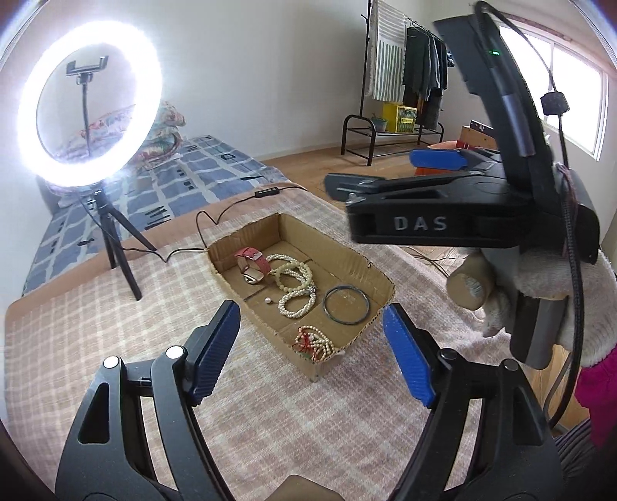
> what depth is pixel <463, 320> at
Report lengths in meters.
0.331
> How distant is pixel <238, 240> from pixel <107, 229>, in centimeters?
25.1
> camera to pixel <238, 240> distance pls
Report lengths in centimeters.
40.7
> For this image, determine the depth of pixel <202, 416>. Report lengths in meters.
0.209
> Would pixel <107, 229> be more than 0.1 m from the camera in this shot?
yes
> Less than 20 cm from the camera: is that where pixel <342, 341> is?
no
